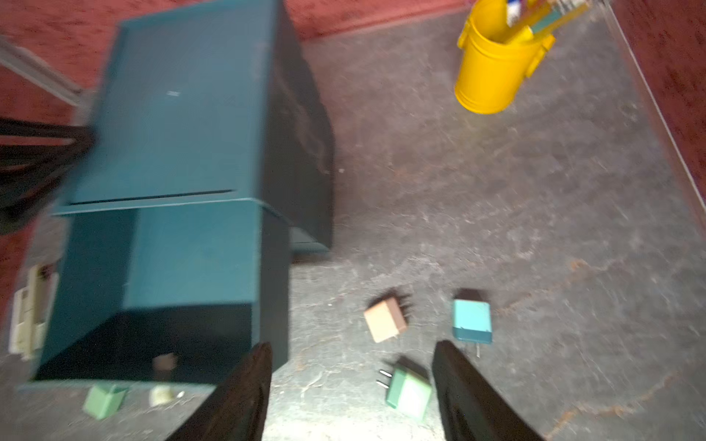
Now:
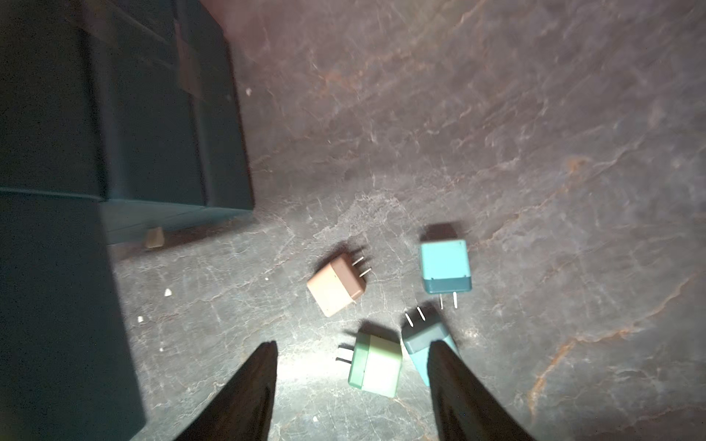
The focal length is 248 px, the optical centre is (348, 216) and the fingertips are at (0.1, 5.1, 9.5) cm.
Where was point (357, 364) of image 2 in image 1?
[394, 388]
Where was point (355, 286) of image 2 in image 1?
[402, 322]
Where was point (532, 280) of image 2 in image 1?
[541, 349]
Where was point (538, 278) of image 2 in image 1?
[546, 348]
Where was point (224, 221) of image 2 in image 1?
[306, 254]
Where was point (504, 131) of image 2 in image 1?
[522, 230]
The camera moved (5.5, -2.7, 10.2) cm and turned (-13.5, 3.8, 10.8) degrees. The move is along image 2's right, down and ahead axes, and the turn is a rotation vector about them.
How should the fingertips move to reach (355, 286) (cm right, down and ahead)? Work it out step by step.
Same point in image 1: (402, 322)
Lens distortion: small
Corrected for the turn = (402, 322) rotated by (13.5, -3.8, -10.8) degrees = (394, 248)
Disparity in x = 394 - 355 = 39 px
Pixels from centre = 394 - 348 = 46 px
Depth = (focal length · move right - pixels from centre · move ahead) / disparity = (248 · 5.5 - 46 · 10.2) / 39 = (1364 - 469.2) / 39 = 894.8 / 39 = 22.9 cm
Right of the camera ≈ 0.6 cm
Down from the camera ≈ 6.0 cm
From the fingertips = (right, down, depth) - fingertips = (0.6, 6.0, 22.9) - (0.1, 5.1, 9.5) = (0.5, 0.9, 13.4) cm
Between the fingers? no
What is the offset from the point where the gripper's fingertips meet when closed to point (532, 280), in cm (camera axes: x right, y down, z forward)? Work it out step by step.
Same point in image 1: (541, 349)
Lens distortion: small, but non-square pixels can throw off triangulation
Depth by eye ≈ 23.8 cm
Right of the camera ≈ 17.7 cm
Down from the camera ≈ 5.8 cm
From the fingertips = (right, down, depth) - fingertips = (17.7, 5.8, 23.8) - (0.1, 5.1, 9.5) = (17.6, 0.7, 14.3) cm
Between the fingers? no
